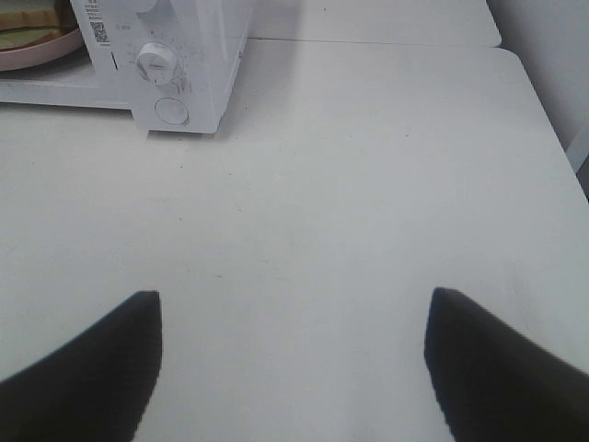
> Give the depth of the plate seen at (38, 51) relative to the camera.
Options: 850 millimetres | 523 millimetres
523 millimetres
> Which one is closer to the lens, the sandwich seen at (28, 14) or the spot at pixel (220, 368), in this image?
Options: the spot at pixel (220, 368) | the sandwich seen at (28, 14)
the spot at pixel (220, 368)
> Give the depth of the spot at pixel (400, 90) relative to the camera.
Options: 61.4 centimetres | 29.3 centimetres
61.4 centimetres
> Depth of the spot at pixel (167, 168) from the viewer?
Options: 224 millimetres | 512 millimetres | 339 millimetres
512 millimetres
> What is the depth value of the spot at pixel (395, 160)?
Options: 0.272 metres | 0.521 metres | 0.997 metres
0.521 metres
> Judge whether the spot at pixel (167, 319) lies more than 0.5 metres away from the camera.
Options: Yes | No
No
